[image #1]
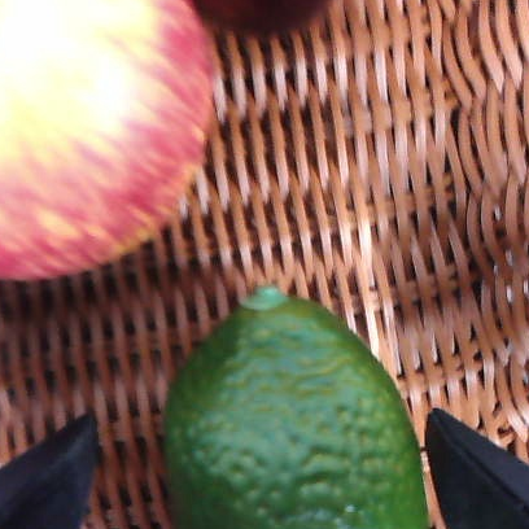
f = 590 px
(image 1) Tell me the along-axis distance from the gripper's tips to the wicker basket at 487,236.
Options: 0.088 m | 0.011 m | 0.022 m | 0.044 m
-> 0.044 m
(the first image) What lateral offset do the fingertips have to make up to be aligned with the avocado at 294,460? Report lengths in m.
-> Right: 0.004 m
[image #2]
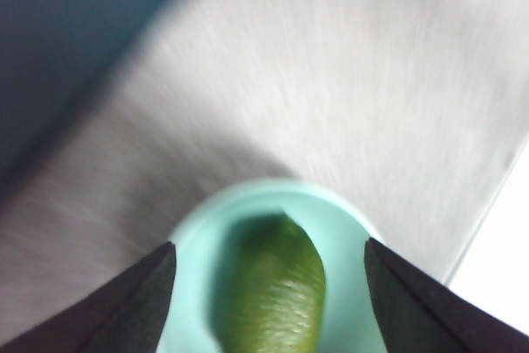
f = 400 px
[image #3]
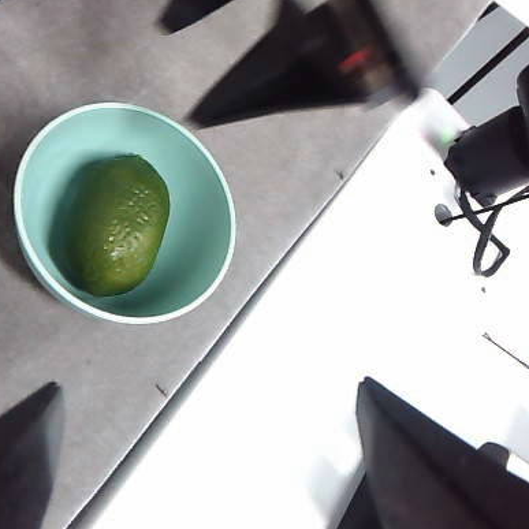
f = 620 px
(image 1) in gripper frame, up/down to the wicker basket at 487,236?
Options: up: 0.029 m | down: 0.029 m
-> up: 0.029 m
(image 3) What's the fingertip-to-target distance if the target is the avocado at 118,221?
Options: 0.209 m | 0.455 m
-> 0.209 m
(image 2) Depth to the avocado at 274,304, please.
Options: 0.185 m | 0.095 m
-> 0.185 m
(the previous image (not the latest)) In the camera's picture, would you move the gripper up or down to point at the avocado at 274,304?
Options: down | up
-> down
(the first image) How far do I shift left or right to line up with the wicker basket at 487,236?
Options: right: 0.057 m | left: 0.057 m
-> right: 0.057 m
